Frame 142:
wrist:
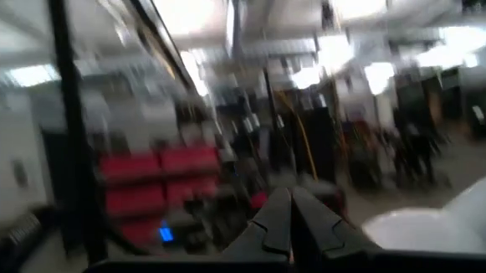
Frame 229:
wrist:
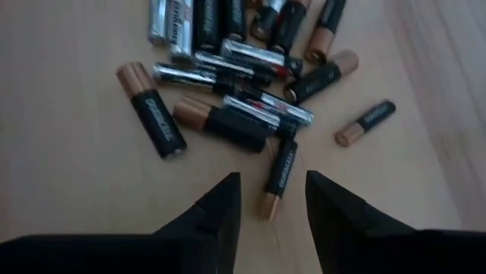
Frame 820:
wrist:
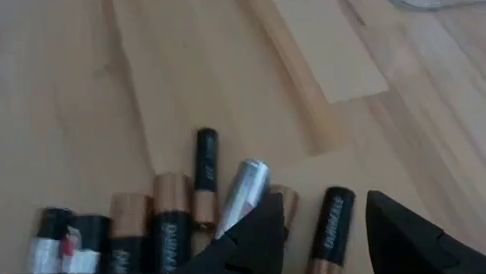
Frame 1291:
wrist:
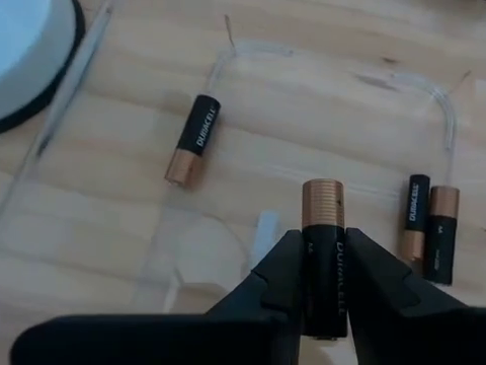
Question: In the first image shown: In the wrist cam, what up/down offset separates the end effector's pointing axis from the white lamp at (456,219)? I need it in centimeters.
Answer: Around 10 cm down, I think.

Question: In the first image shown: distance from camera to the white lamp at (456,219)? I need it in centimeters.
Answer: That's 27 cm.

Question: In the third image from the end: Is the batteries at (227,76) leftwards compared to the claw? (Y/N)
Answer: Y

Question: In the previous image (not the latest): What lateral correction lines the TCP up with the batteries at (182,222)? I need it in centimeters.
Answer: Roughly 5 cm to the left for the batteries at (182,222).

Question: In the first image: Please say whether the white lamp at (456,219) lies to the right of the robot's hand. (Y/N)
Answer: Y

